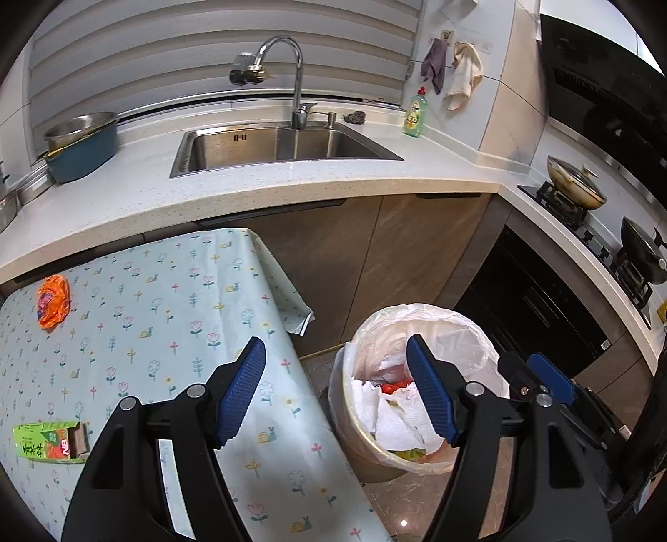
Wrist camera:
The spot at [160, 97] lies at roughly 59.0 centimeters from the camera.
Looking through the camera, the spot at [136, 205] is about 33.3 centimeters away.
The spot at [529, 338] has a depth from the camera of 72.3 centimeters.
